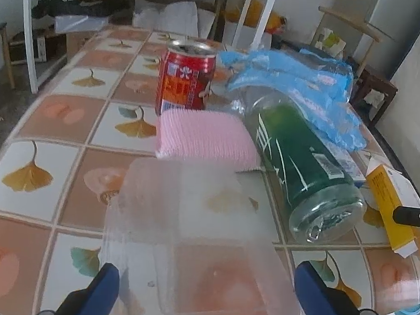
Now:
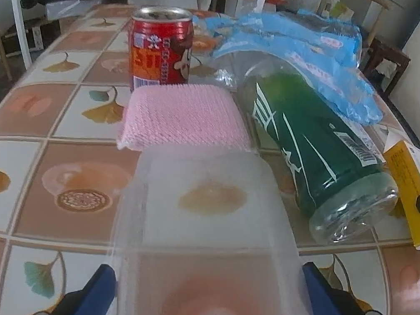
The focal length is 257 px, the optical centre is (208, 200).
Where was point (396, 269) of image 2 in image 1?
[376, 266]
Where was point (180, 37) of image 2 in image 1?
[205, 71]
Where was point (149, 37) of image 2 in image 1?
[181, 68]
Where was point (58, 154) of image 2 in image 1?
[96, 159]
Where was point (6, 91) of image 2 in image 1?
[7, 99]
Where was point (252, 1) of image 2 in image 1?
[250, 30]
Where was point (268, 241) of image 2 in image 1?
[275, 238]
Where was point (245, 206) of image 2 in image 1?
[257, 211]
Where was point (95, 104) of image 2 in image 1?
[125, 119]
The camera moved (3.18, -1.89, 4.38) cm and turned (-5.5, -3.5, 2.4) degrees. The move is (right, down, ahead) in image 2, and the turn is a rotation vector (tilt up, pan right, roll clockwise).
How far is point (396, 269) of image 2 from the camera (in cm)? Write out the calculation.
Same point in image 1: (376, 266)
Lens distortion: too large to triangulate
Depth ≈ 17.7 cm
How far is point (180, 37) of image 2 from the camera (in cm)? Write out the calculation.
Same point in image 1: (205, 71)
Lens distortion: too large to triangulate
Depth ≈ 19.5 cm
